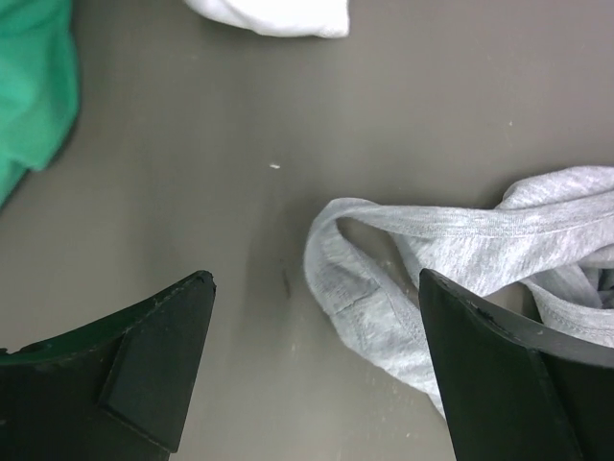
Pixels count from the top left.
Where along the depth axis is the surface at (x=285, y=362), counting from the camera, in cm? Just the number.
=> 19.5
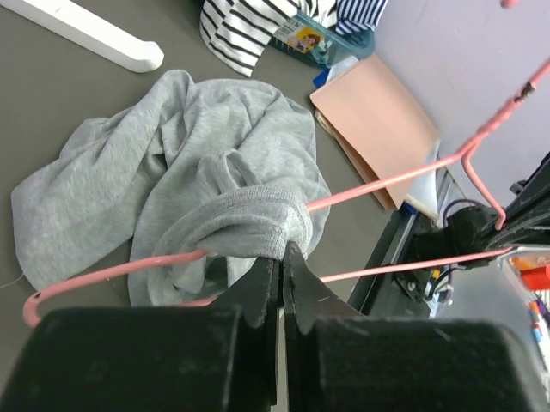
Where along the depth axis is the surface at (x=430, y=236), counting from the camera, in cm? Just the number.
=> 56.5
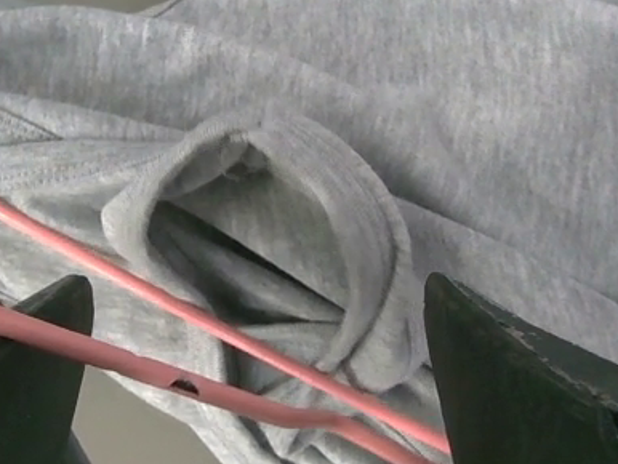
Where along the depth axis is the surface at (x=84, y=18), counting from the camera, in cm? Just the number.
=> 19.5
